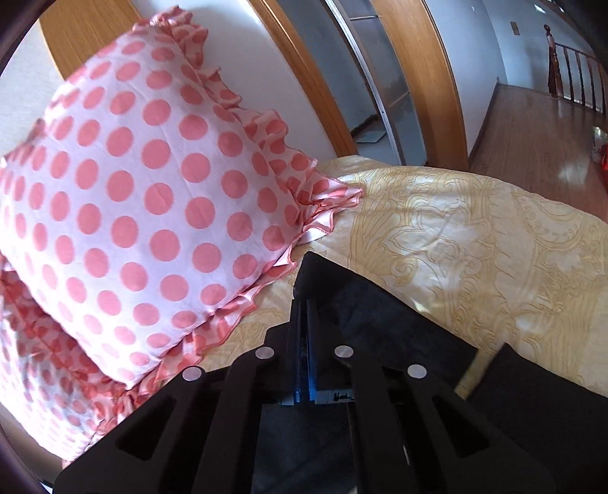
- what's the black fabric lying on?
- the black fabric is lying on the yellowish patterned cover.
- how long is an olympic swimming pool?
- 50 meters
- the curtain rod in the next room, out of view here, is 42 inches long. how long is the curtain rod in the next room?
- 42 inches
- How far from point (300, 424) is the bed at pixel (475, 235), in cm? No need to be exact.
- About 21 cm
- Quick one: how much further out is point (331, 68) than point (229, 214), in cm? No need to be exact.
- About 161 cm
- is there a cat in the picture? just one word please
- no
- Looking at this photo, would you say point (455, 143) is nearer to the camera than point (300, 424)? Write 1 for yes and 0 for no.
- 0
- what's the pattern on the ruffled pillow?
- pink polka dots
